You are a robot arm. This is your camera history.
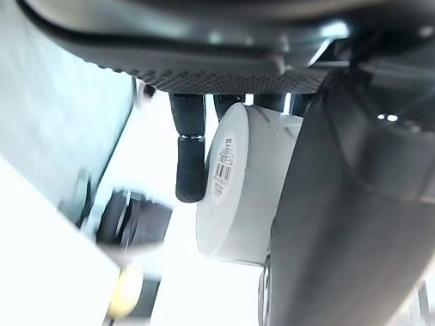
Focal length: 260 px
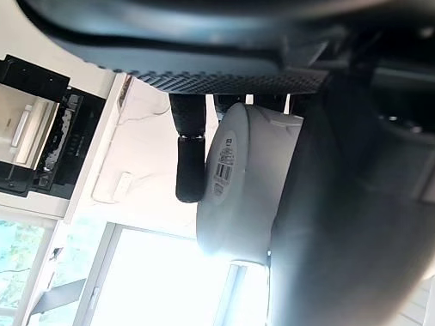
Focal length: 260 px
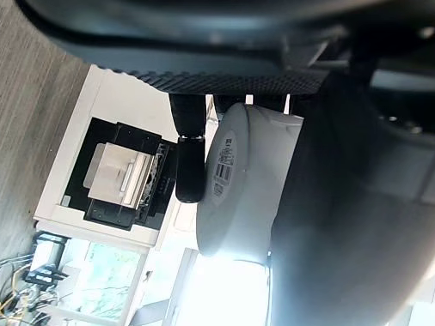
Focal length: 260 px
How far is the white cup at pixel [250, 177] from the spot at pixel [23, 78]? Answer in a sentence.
The distance is about 1434 millimetres.
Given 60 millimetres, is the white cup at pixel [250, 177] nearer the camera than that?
No.
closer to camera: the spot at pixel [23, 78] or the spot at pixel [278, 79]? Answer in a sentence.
That's the spot at pixel [278, 79].
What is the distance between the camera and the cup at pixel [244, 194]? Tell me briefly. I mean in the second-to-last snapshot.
Approximately 91 millimetres.
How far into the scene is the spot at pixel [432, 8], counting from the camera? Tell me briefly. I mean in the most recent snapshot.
35 millimetres.
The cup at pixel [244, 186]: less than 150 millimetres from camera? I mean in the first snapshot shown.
Yes.
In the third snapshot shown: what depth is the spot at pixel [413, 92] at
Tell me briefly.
Maybe 40 millimetres.
